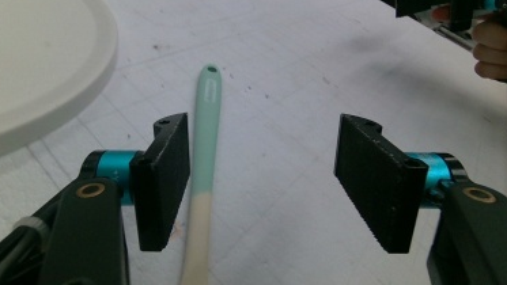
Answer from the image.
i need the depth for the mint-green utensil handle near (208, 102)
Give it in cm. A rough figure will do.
19
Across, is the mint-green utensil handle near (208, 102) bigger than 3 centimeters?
nope
